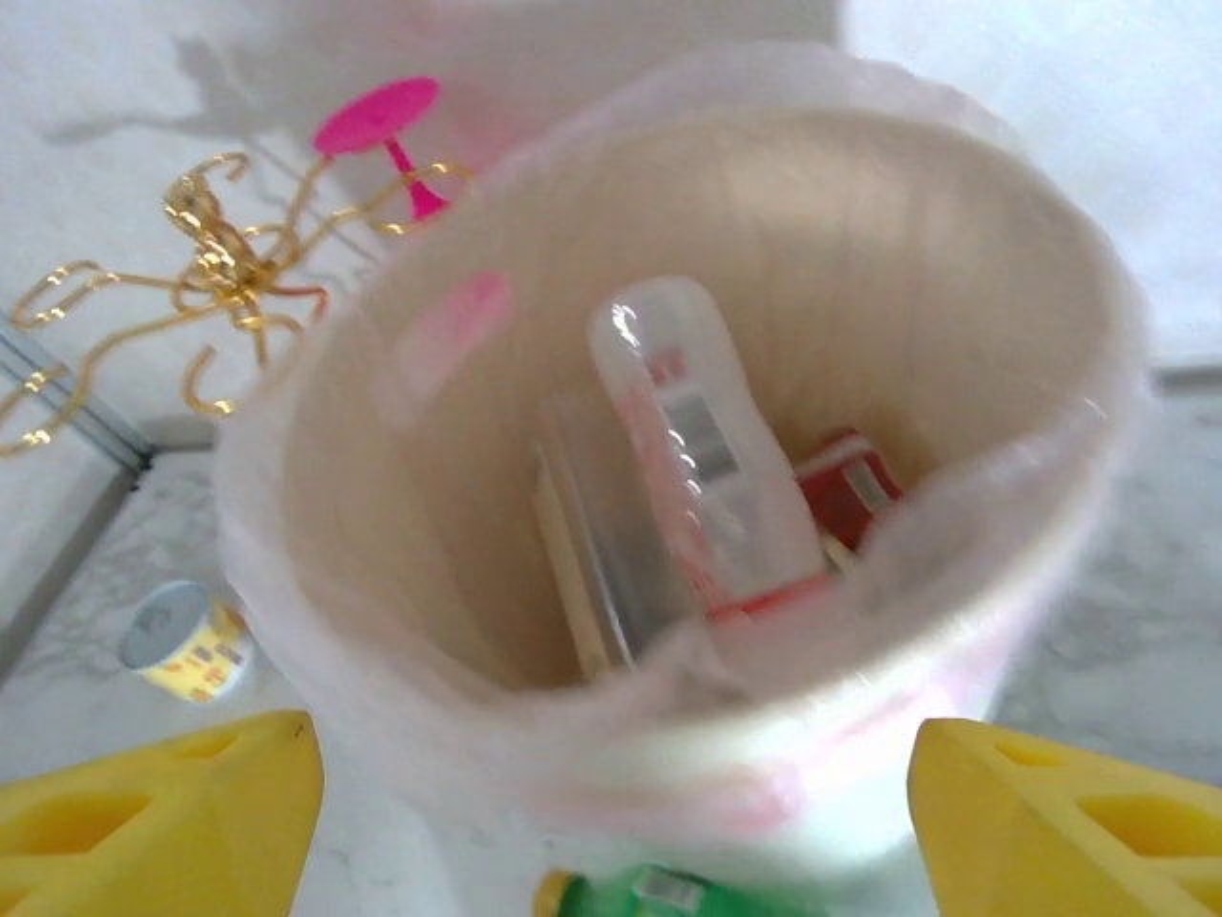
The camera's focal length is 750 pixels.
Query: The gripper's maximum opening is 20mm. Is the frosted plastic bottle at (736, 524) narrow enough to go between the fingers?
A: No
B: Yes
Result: A
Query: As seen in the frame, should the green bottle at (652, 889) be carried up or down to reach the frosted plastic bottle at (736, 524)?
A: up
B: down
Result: A
